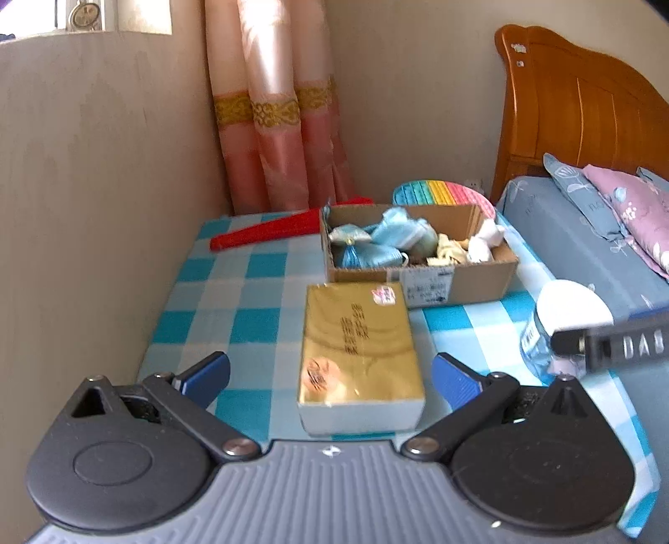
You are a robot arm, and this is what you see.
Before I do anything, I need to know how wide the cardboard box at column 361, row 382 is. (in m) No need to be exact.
0.09 m
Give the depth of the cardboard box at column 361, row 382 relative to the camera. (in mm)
220 mm
